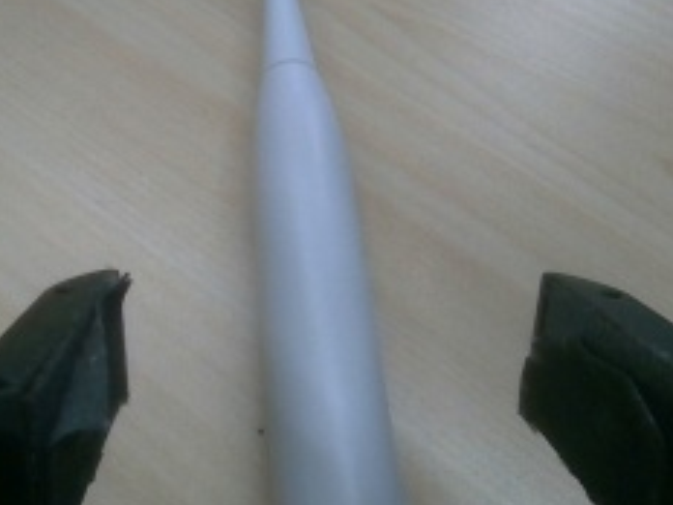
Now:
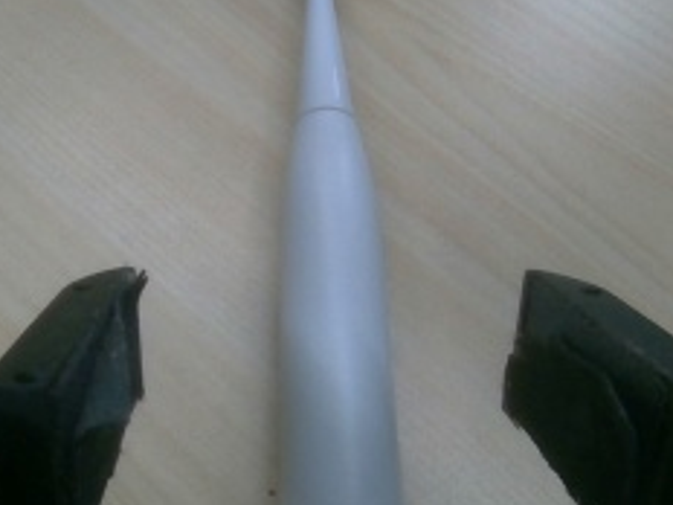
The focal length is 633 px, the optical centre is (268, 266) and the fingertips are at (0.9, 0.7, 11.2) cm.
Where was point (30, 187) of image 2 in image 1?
[5, 161]
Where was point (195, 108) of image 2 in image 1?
[164, 80]
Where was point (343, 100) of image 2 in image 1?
[304, 53]
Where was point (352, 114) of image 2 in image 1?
[314, 66]
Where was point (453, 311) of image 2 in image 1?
[432, 249]
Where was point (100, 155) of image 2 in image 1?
[72, 128]
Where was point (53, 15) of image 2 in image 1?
[21, 6]
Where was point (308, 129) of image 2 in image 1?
[272, 84]
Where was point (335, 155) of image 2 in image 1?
[299, 107]
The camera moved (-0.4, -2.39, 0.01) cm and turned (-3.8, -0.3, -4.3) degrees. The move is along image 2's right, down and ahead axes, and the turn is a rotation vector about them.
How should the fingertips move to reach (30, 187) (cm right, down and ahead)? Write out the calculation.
In image 1: (5, 161)
Lens distortion: small
With the camera's turn undone = (5, 161) rotated by (3.8, 0.3, 4.3) degrees = (15, 98)
Parallax in y = 98 - 187 = -89 px
Pixels from centre = 98 - 266 = -168 px
Depth = (focal length * move down - pixels from centre * move ahead) / parallax = (633 * (-2.39) - (-168) * 0.01) / (-89) = (-1512.87 - (-1.68)) / (-89) = -1511.19 / (-89) = 17.0 cm
Right of the camera = (x - centre x) * depth / focal length = (30 - 268) * 17.0 / 633 = -6.4 cm
Down from the camera = (y - centre y) * depth / focal length = (187 - 266) * 17.0 / 633 = -2.1 cm
From the fingertips = (right, down, depth) - fingertips = (-6.4, -2.1, 17.0) - (0.9, 0.7, 11.2) = (-7.3, -2.8, 5.8) cm
Would closing now pinch that exact spot? no
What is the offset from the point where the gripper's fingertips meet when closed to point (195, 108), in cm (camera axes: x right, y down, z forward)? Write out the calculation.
In image 1: (164, 80)
Lens distortion: small
With the camera's turn undone = (164, 80) rotated by (3.8, 0.3, 4.3) degrees = (181, 26)
Parallax in y = 26 - 108 = -82 px
Pixels from centre = 26 - 266 = -240 px
Depth = (focal length * move down - pixels from centre * move ahead) / parallax = (633 * (-2.39) - (-240) * 0.01) / (-82) = (-1512.87 - (-2.4)) / (-82) = -1510.47 / (-82) = 18.4 cm
Right of the camera = (x - centre x) * depth / focal length = (195 - 268) * 18.4 / 633 = -2.1 cm
Down from the camera = (y - centre y) * depth / focal length = (108 - 266) * 18.4 / 633 = -4.6 cm
From the fingertips = (right, down, depth) - fingertips = (-2.1, -4.6, 18.4) - (0.9, 0.7, 11.2) = (-3.0, -5.3, 7.2) cm
Would closing now pinch that exact spot? no
